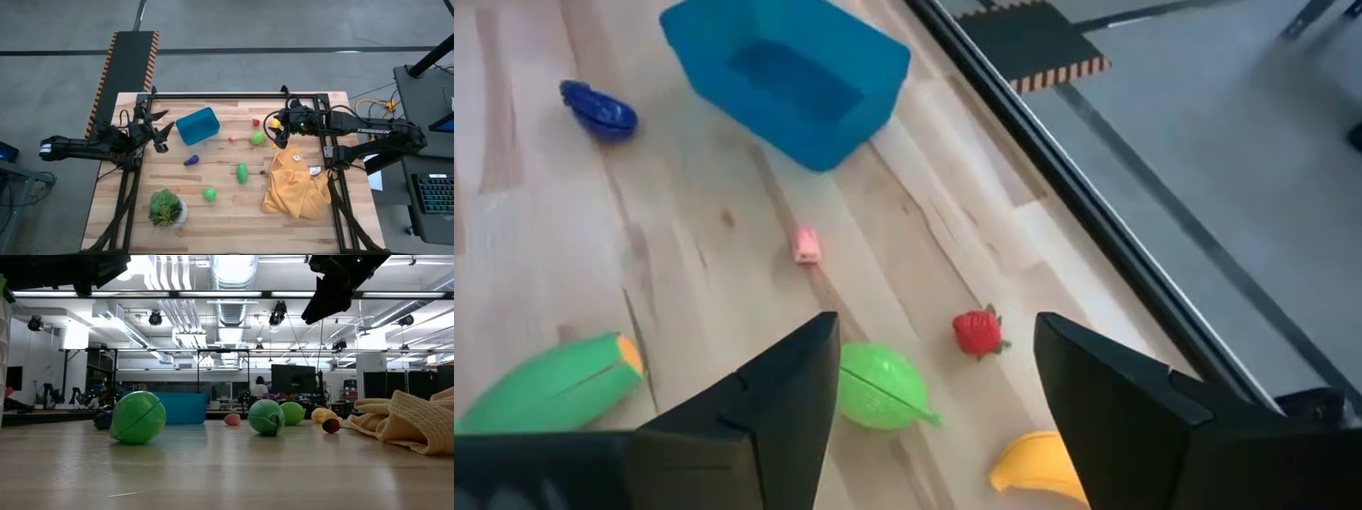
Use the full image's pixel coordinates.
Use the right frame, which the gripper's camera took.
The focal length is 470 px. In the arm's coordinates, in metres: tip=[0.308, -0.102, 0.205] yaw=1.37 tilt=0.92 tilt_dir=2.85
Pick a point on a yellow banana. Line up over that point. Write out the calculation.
Yellow banana: pixel (1039, 467)
Going straight down, the gripper lands at: (880, 462)
Gap right in the picture ≈ 0.096 m
Gap up in the picture ≈ -0.005 m
Picture right, in the arm's axes = (cos(yaw), sin(yaw)) = (cos(1.37), sin(1.37)) = (0.199, 0.980)
Picture up, in the arm's axes = (-sin(yaw), cos(yaw)) = (-0.980, 0.199)
Move = gap right × picture right + gap up × picture up = 0.096 × (0.199, 0.980) + (-0.005) × (-0.980, 0.199) = (0.024, 0.093) m
Target = tip + move = (0.308, -0.102) + (0.024, 0.093) = (0.332, -0.009) m
Distance to move = √(0.024² + 0.093²) = 0.096 m
Lined up before moving (within 0.02 m)? 0.096 ≥ 0.02, so no
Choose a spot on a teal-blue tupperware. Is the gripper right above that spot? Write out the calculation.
Teal-blue tupperware: pixel (788, 76)
Going straight down, the gripper lands at: (880, 462)
Gap right in the picture ≈ -0.105 m
Gap up in the picture ≈ 0.344 m
Picture right, in the arm's axes = (cos(yaw), sin(yaw)) = (cos(1.37), sin(1.37)) = (0.199, 0.980)
Picture up, in the arm's axes = (-sin(yaw), cos(yaw)) = (-0.980, 0.199)
Move = gap right × picture right + gap up × picture up = -0.105 × (0.199, 0.980) + 0.344 × (-0.980, 0.199) = (-0.358, -0.034) m
Target = tip + move = (0.308, -0.102) + (-0.358, -0.034) = (-0.050, -0.136) m
Distance to move = √((-0.358)² + (-0.034)²) = 0.360 m
Lined up (within 0.02 m)? 0.360 ≥ 0.02, so no
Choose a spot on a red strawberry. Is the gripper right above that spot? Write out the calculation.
Red strawberry: pixel (978, 333)
Going straight down, the gripper lands at: (880, 462)
Gap right in the picture ≈ 0.062 m
Gap up in the picture ≈ 0.079 m
Picture right, in the arm's axes = (cos(yaw), sin(yaw)) = (cos(1.37), sin(1.37)) = (0.199, 0.980)
Picture up, in the arm's axes = (-sin(yaw), cos(yaw)) = (-0.980, 0.199)
Move = gap right × picture right + gap up × picture up = 0.062 × (0.199, 0.980) + 0.079 × (-0.980, 0.199) = (-0.065, 0.076) m
Target = tip + move = (0.308, -0.102) + (-0.065, 0.076) = (0.243, -0.026) m
Distance to move = √((-0.065)² + 0.076²) = 0.100 m
Lined up (within 0.02 m)? 0.100 ≥ 0.02, so no
